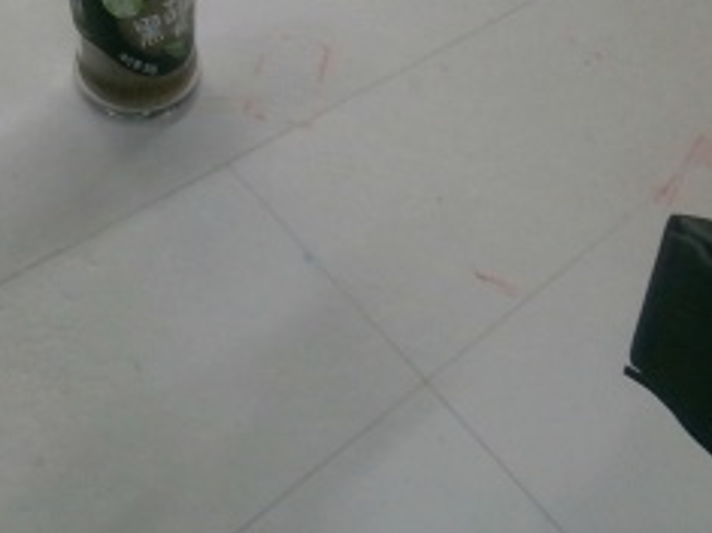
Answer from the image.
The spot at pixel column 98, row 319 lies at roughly 17 cm from the camera.
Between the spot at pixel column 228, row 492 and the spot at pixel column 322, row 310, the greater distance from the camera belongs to the spot at pixel column 322, row 310.
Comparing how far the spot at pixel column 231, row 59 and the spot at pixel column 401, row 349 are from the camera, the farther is the spot at pixel column 231, row 59.
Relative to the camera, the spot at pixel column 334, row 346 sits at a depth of 18 cm.
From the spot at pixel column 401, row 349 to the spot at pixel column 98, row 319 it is 8 cm.
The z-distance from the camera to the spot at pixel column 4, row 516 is 14 cm.
